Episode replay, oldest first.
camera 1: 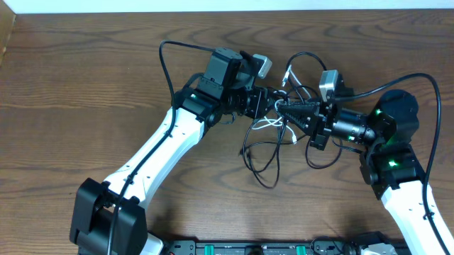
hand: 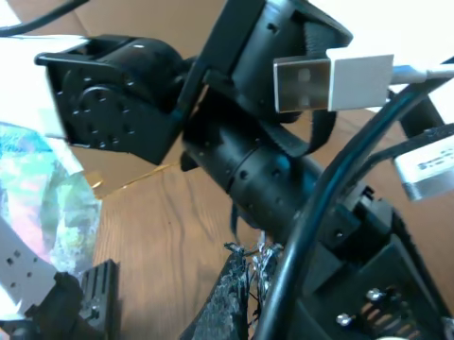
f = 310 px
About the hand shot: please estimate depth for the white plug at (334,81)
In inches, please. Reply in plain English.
4.8 inches from the camera.
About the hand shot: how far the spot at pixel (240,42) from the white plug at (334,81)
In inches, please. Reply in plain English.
Straight line: 2.3 inches.
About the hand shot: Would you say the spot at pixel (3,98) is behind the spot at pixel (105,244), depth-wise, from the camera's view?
No
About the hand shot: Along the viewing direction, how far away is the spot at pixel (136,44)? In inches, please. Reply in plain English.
7.9 inches.
